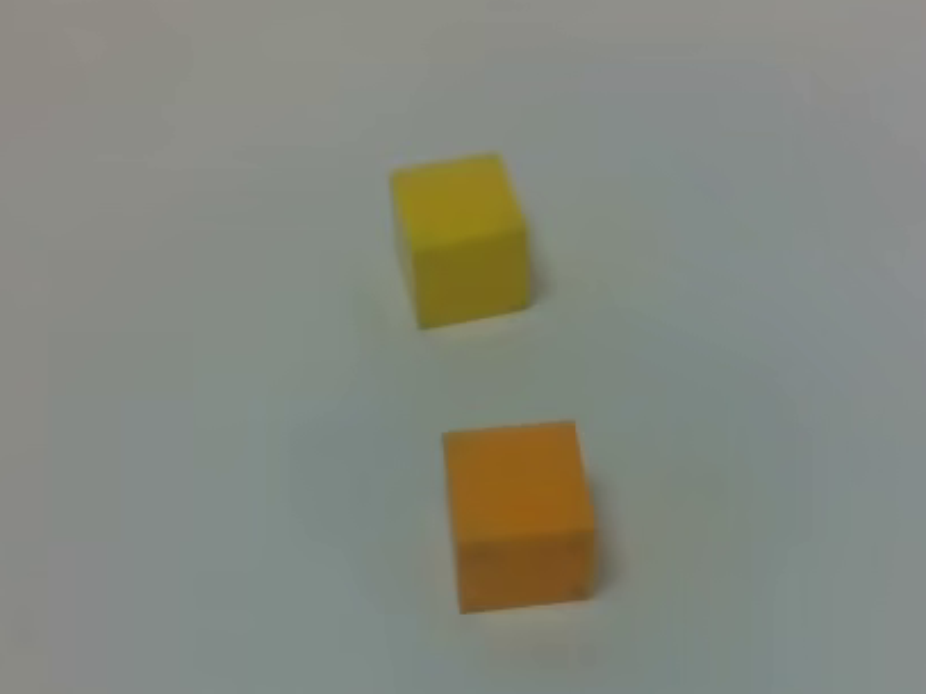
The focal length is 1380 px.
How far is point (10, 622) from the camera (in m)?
0.41
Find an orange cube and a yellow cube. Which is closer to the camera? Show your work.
Orange cube: pixel (517, 515), depth ≈ 39.1 cm
Yellow cube: pixel (460, 235), depth ≈ 46.1 cm
Compare the depths: 39.1 < 46.1
Closer: orange cube
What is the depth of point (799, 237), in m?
0.52
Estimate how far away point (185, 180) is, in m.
0.54
